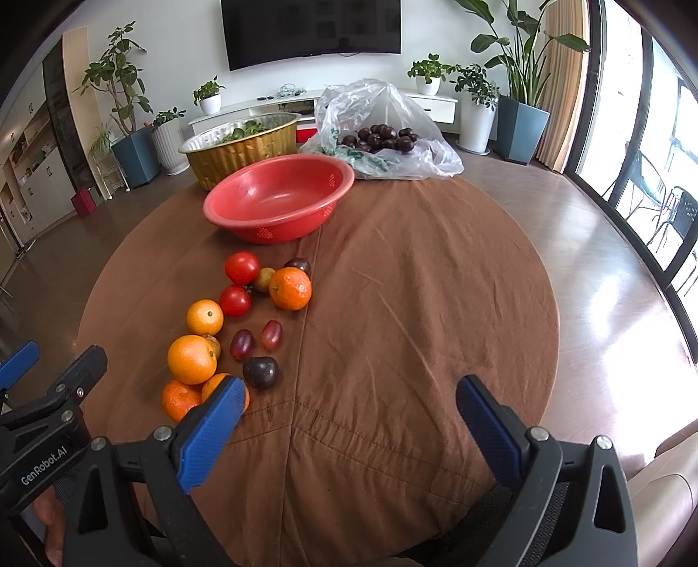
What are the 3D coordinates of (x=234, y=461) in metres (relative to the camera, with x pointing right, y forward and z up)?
(-0.086, 0.161, -0.118)

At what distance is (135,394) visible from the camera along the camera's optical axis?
0.622 ft

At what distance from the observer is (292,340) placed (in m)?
0.23

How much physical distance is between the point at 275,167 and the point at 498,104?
2.16 meters

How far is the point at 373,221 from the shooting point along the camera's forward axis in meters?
0.34

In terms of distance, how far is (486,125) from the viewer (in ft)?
5.00

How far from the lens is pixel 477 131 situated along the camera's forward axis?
1588mm

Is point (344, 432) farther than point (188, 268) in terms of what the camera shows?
No

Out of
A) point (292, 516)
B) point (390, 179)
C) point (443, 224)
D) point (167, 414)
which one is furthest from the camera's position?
point (390, 179)

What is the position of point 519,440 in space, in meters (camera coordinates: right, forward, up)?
(0.051, 0.061, -0.041)

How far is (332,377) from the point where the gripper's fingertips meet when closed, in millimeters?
81

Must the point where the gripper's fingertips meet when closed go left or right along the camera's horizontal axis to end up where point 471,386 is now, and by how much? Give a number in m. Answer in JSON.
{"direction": "right", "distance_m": 0.046}

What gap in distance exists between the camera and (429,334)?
226 mm

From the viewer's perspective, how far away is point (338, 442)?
0.17 m

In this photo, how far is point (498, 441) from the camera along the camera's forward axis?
0.221 ft

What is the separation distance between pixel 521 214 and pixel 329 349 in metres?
1.46

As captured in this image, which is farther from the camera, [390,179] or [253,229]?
[390,179]

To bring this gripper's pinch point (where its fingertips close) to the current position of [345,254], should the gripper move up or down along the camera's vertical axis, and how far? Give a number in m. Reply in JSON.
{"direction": "up", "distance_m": 0.090}

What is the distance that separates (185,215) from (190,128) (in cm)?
212.6

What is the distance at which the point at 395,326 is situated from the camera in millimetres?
234

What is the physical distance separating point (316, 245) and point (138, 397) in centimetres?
26.1

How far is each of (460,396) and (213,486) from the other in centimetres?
18.4

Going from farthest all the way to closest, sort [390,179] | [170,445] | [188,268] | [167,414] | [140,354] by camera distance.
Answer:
1. [390,179]
2. [188,268]
3. [140,354]
4. [167,414]
5. [170,445]

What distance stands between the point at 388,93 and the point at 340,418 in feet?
1.69

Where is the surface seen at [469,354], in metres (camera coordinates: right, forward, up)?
(0.102, 0.212, -0.044)

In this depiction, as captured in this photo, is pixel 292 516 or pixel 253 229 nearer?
pixel 292 516

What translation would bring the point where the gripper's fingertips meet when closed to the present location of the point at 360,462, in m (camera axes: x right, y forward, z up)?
(0.006, 0.033, -0.075)
